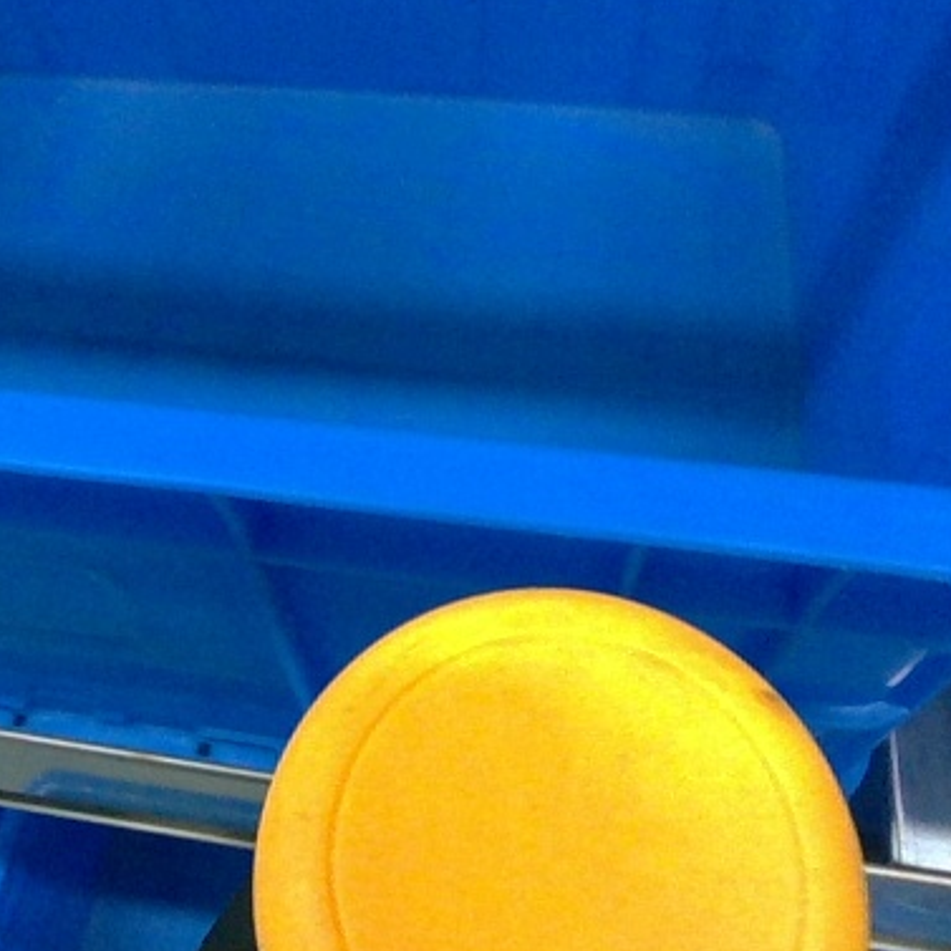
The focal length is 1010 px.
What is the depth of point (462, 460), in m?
0.148
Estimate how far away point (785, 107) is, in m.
0.405
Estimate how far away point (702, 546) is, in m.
0.140
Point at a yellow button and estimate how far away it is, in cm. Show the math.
Position in the image: (568, 861)
Edges: (256, 861), (861, 861)
Size in pixels = 861 - 256 = 605 px
Real size ≈ 3.8 cm
Depth = focal length × real size / size in pixels = 1010 × 3.8 / 605 = 6.3 cm
